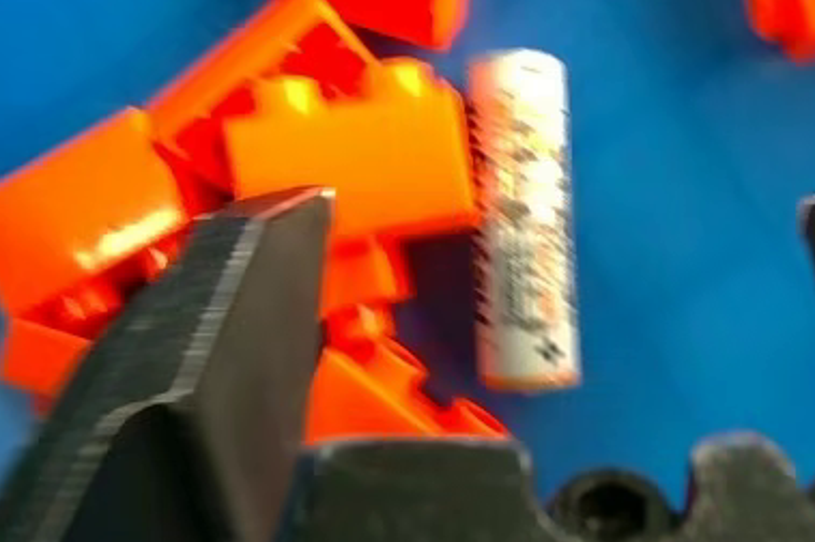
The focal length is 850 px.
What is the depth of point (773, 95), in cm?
13.7
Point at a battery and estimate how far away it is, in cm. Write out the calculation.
Position in the image: (530, 218)
Edge pixels: (519, 50), (529, 389)
Size in the image = √((529 − 519)² + (389 − 50)²) = 339 px
Actual size ≈ 4.9 cm
Distance from the camera = focal length × actual size / size in the image = 850 × 4.9 / 339 = 12.3 cm
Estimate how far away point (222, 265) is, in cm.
7.6
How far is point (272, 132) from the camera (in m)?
0.118
